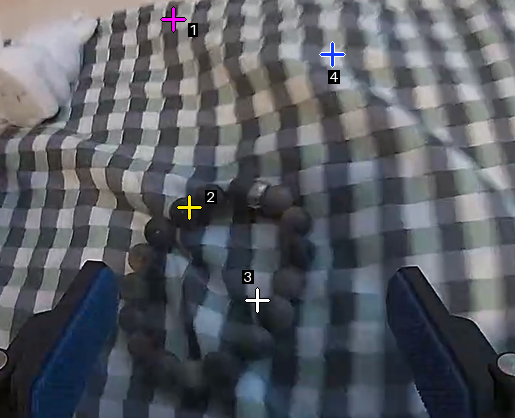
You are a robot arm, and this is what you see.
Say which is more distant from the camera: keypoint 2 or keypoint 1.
That's keypoint 1.

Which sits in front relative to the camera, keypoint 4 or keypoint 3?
Keypoint 3, I think.

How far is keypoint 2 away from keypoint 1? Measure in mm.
They're about 111 millimetres apart.

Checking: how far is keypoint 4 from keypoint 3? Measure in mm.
Somewhere around 107 millimetres.

